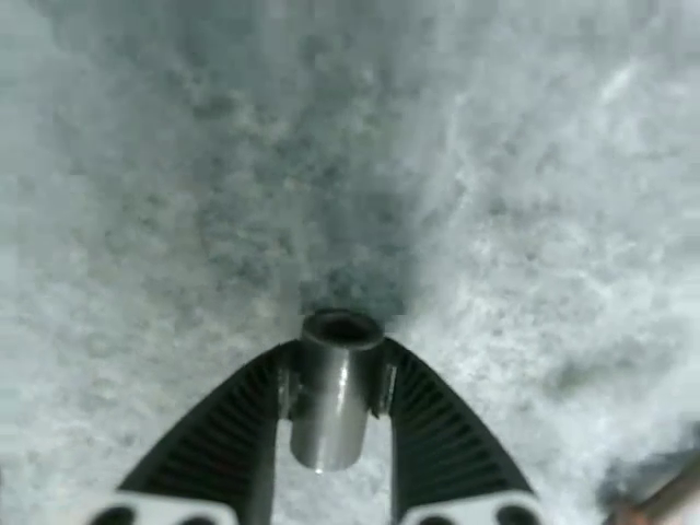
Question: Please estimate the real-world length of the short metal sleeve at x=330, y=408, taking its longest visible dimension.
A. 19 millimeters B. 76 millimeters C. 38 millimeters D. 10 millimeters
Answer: C

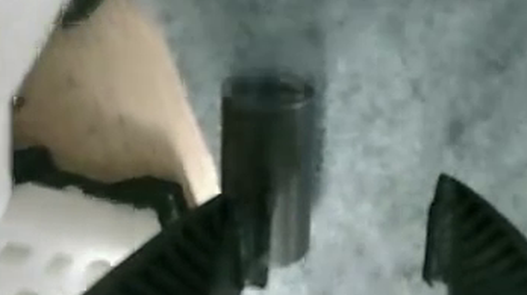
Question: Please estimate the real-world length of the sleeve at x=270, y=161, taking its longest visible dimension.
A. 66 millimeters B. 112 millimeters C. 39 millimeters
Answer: C

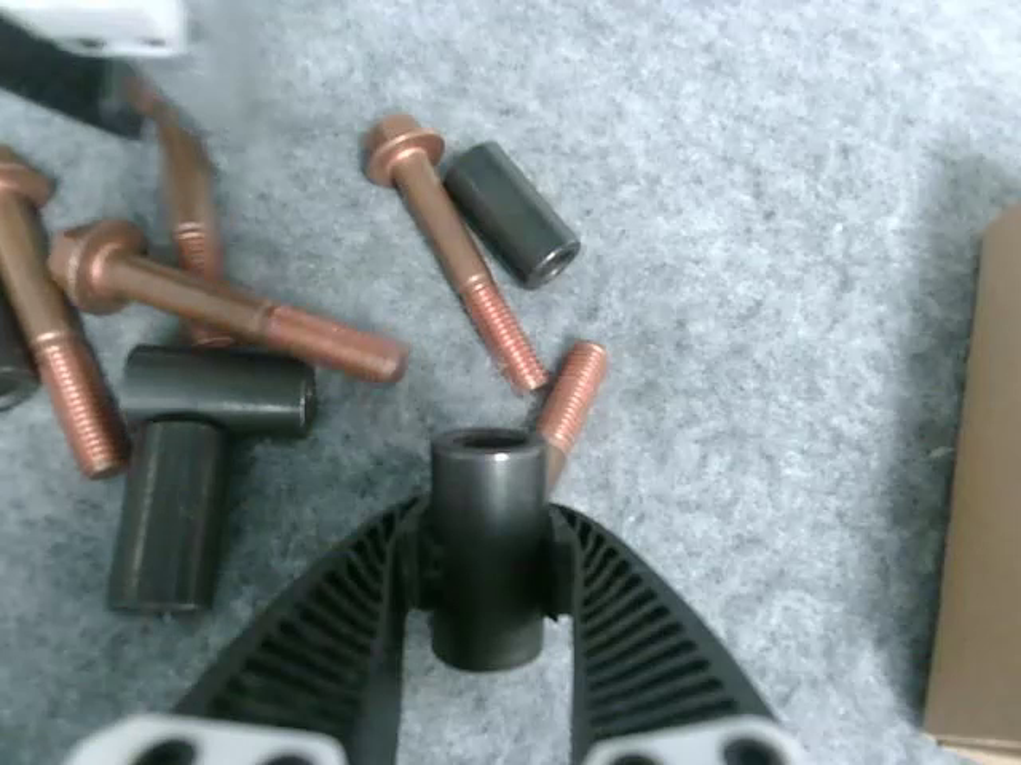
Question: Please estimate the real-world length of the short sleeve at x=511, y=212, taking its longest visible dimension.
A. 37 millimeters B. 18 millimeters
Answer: A

